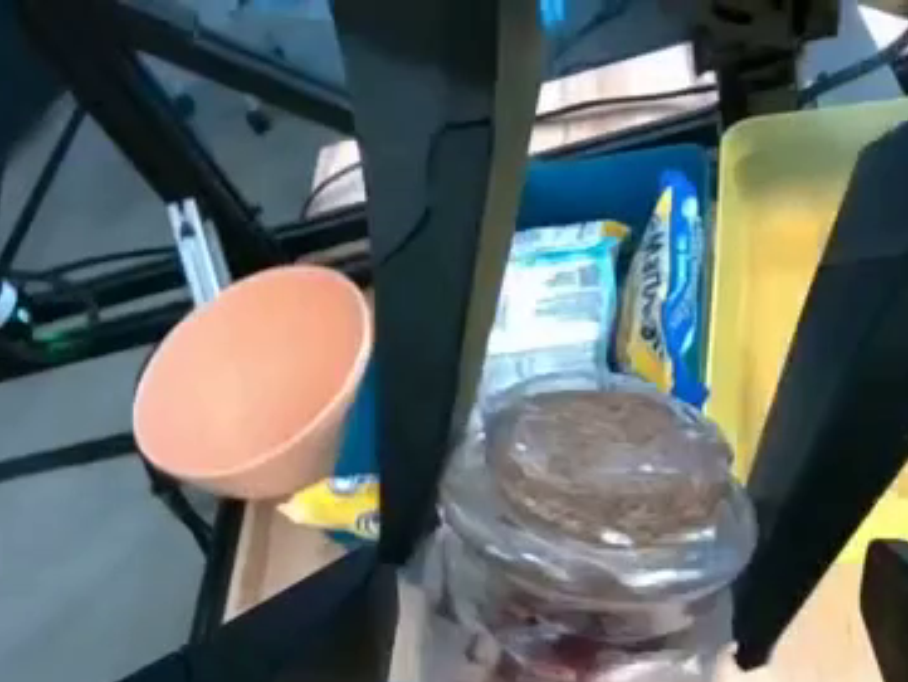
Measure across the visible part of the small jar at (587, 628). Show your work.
True size ~ 3.5 cm
Edge pixels: (426, 587), (716, 661)
Size in the image = sqrt((716 - 426)**2 + (661 - 587)**2) = 299 px
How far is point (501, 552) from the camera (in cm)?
8.5
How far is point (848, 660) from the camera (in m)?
0.359
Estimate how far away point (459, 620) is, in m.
0.094
